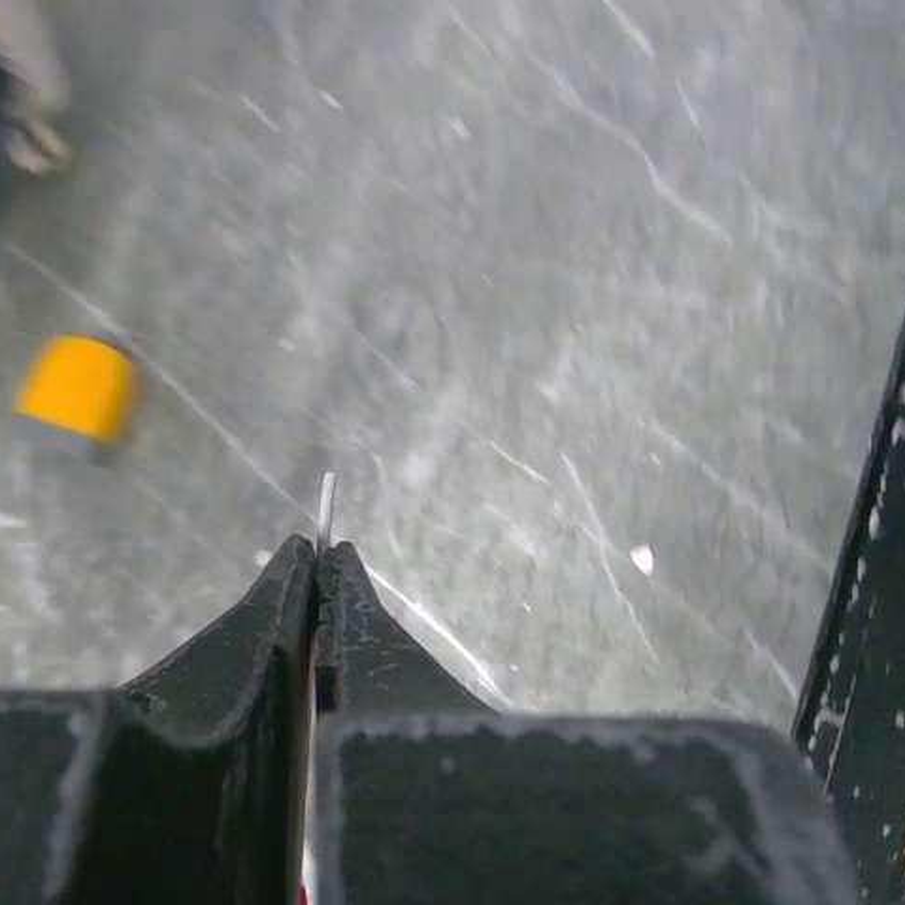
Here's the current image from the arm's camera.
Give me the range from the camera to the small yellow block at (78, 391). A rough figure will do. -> 36 cm, roughly.
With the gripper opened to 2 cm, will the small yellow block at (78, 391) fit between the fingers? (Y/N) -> N
